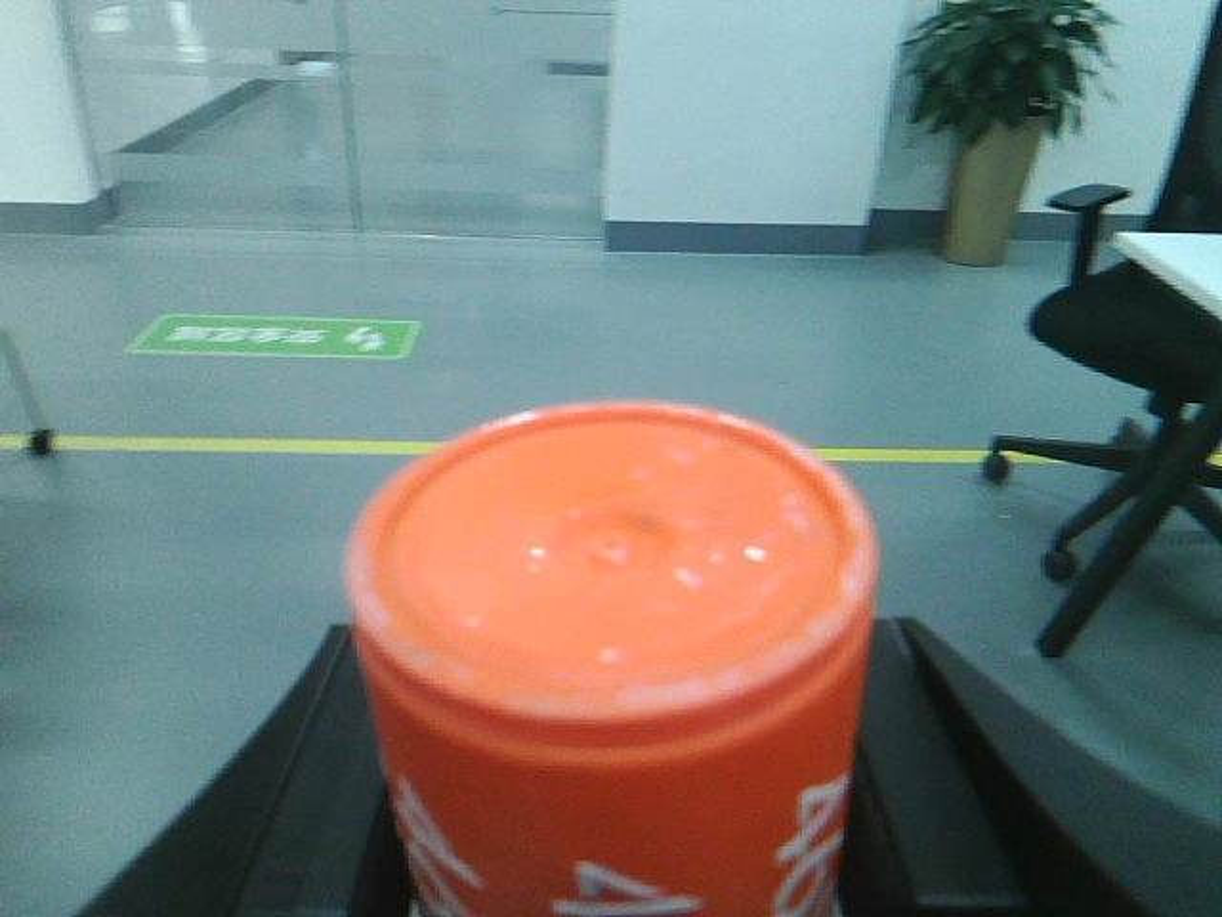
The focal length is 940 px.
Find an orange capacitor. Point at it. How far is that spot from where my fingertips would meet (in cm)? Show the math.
Where the fingertips would meet: pixel (611, 662), depth ≈ 12.0 cm
Orange capacitor: pixel (611, 633), depth ≈ 7.4 cm
Ahead = object depth − fingertip depth = 7.4 − 12.0 = -4.6 cm
Right of the fingertips ≈ 0.0 cm
Down from the fingertips ≈ -1.4 cm
Total distance = √(ahead² + right² + down²) = √((-4.6)² + 0.0² + (-1.4)²) = 4.8 cm
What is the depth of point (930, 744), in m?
0.089
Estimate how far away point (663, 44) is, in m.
3.113
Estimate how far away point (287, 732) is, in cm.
8.9
